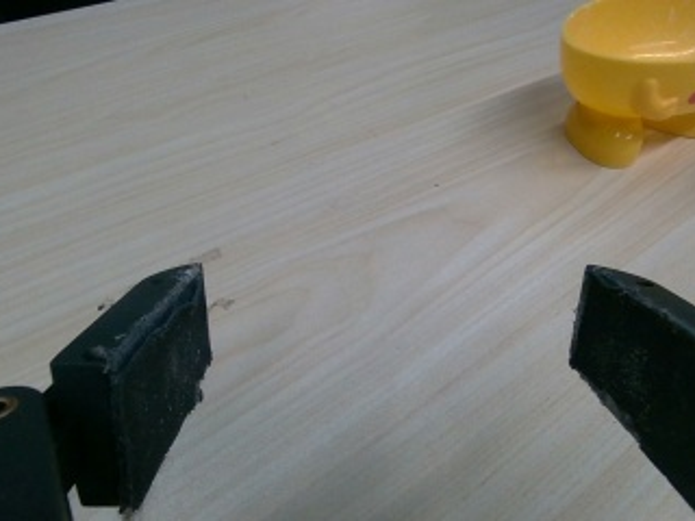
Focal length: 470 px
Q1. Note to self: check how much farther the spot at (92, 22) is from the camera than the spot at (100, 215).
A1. 0.137 metres

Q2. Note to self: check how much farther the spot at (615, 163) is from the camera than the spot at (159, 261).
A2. 0.038 metres

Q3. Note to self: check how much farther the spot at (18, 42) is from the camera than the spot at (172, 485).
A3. 0.191 metres

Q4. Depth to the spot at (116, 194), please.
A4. 0.226 metres

